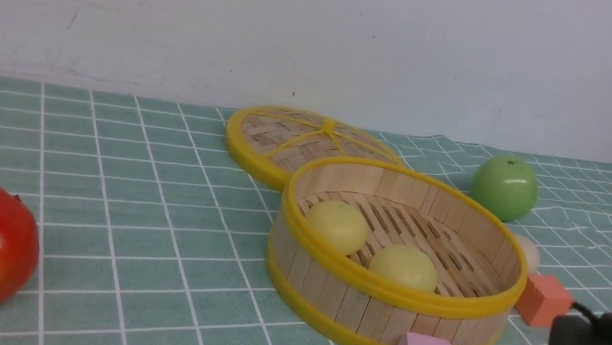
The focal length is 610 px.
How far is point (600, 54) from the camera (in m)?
0.977
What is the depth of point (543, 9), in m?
0.881
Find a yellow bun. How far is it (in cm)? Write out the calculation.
Pixel: (337, 221)
Edge pixels: (317, 204), (364, 245)
Size in pixels = √((364 − 317)² + (245 − 204)²) = 62 px
True size ≈ 5.2 cm
Distance from the camera = focal length × true size ÷ size in pixels = 610 × 5.2 ÷ 62 = 51.2 cm
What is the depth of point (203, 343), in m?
0.411
